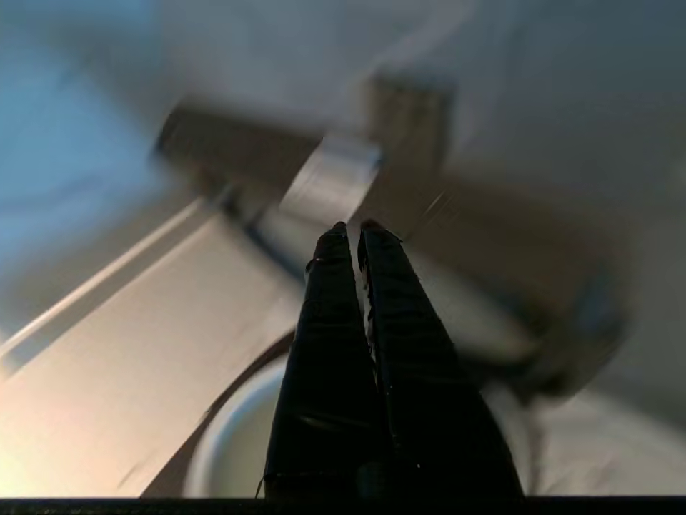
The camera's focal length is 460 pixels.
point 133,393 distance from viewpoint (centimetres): 65
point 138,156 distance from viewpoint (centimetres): 73
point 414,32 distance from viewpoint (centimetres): 43
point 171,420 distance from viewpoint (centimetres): 61
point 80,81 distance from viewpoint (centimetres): 62
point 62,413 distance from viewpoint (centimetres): 63
